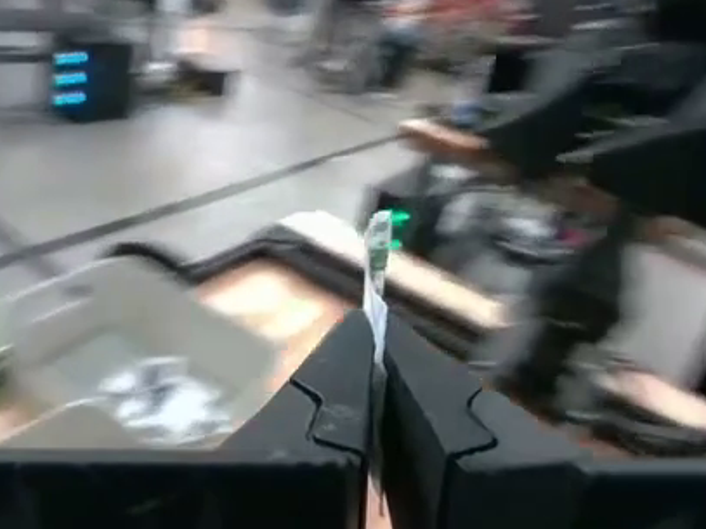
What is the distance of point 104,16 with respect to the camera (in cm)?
334.4

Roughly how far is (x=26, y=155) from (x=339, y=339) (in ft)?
10.40

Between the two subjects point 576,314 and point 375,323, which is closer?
point 375,323

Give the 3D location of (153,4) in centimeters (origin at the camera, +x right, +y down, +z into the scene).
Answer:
(-140.1, -182.5, 379.7)

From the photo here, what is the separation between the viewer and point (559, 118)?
23.7cm

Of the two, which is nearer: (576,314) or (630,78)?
(630,78)

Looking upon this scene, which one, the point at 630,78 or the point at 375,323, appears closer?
the point at 375,323

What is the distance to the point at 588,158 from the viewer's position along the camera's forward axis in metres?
0.18

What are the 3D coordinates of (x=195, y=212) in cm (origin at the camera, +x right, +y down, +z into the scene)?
(-77.0, -25.3, 268.5)

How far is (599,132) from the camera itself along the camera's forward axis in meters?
0.26

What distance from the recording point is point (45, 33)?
3.13 m

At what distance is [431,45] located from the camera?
5078mm

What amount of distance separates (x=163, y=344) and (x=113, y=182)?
2.49 meters

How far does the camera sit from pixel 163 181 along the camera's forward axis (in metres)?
2.90

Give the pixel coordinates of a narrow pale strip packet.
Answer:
(375, 288)

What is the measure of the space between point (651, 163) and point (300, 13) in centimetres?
578.8

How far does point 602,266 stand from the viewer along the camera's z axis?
21.63 inches

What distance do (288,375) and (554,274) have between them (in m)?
0.28
